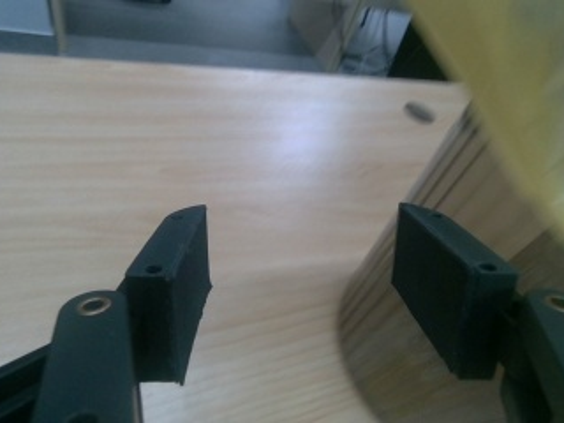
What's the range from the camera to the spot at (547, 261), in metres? About 0.161 metres.
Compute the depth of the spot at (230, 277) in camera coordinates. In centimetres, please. About 30.1 centimetres.
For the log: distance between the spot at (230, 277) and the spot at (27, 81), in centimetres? About 29.5 centimetres.
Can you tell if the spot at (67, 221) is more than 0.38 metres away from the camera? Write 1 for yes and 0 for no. 0
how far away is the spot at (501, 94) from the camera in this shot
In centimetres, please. About 14.2 centimetres.
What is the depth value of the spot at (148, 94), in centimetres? About 41.8 centimetres.
